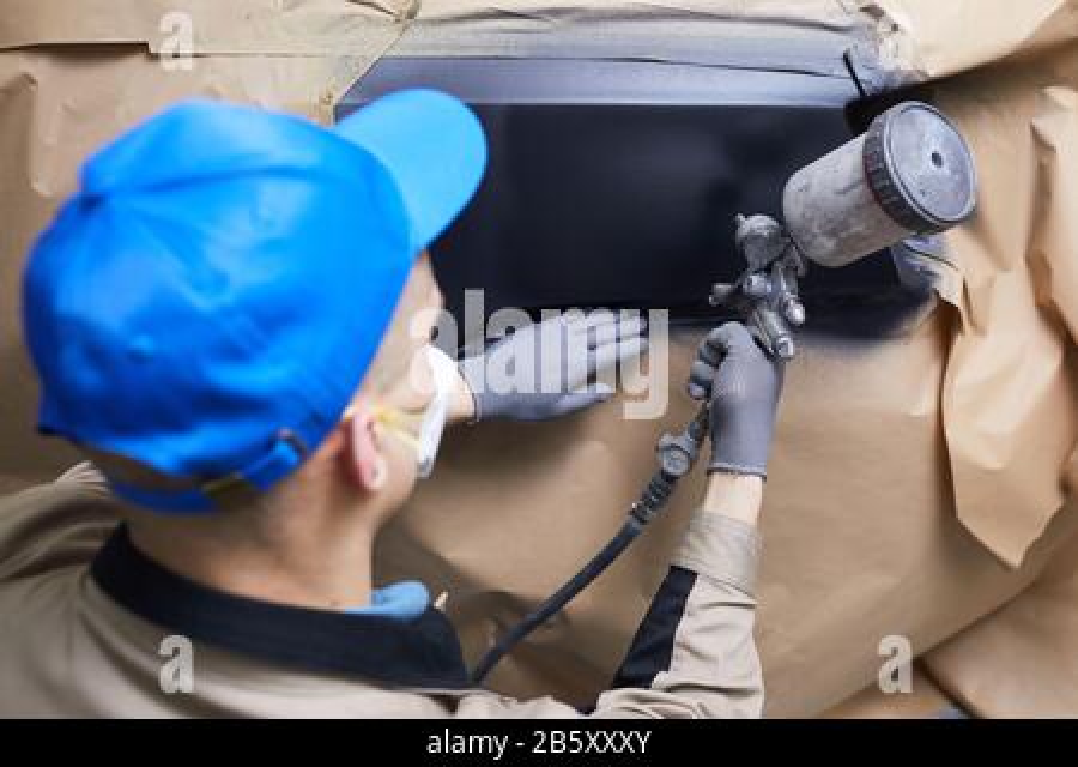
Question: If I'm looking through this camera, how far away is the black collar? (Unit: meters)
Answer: 1.14

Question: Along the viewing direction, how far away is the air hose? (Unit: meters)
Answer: 1.39

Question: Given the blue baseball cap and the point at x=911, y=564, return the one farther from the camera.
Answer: point at x=911, y=564

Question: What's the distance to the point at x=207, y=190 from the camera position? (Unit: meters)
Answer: 1.06

